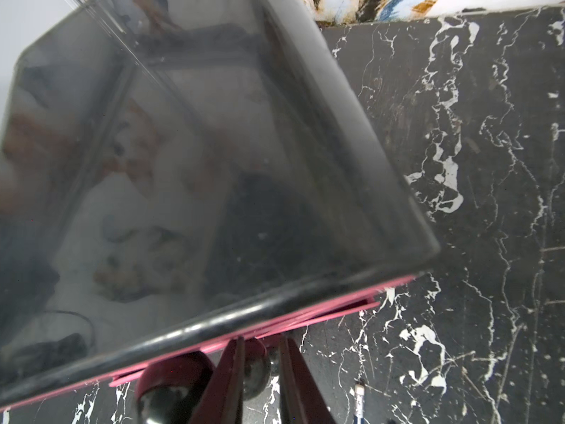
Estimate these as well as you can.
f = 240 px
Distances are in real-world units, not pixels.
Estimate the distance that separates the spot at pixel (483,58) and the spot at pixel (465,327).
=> Approximately 247 millimetres
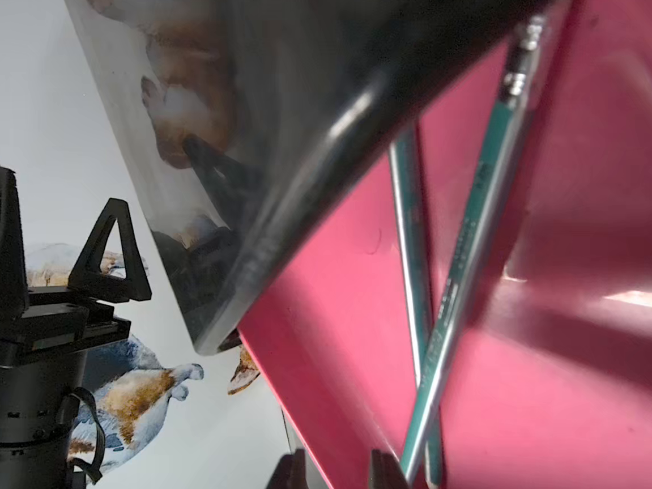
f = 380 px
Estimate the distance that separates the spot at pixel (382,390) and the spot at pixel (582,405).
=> Approximately 82 millimetres
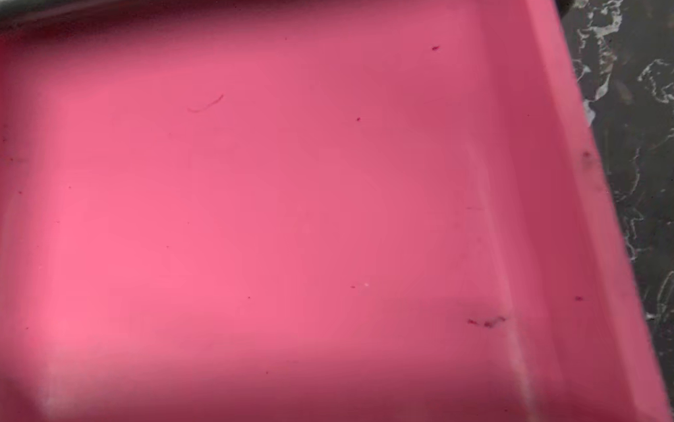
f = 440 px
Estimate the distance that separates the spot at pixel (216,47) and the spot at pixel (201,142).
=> Approximately 34 millimetres
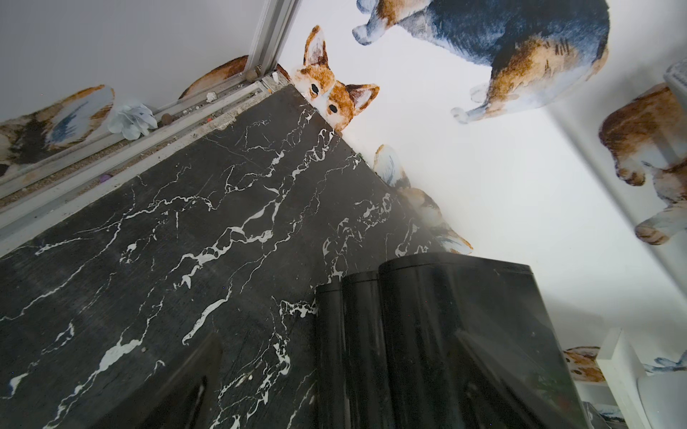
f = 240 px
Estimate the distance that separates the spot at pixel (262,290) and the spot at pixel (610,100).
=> Approximately 460 millimetres
